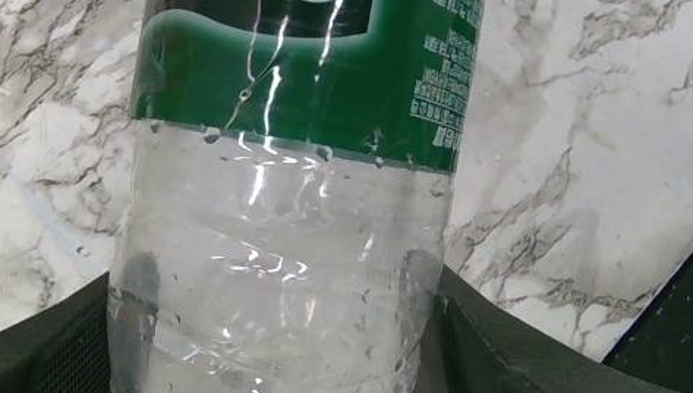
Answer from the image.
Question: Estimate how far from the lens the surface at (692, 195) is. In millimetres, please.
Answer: 345 millimetres.

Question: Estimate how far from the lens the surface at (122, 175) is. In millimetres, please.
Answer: 293 millimetres.

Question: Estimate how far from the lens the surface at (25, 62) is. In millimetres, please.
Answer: 296 millimetres.

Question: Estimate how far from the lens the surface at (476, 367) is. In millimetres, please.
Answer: 86 millimetres.

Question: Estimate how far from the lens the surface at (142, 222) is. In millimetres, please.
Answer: 96 millimetres.

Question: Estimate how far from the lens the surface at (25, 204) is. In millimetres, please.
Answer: 283 millimetres.

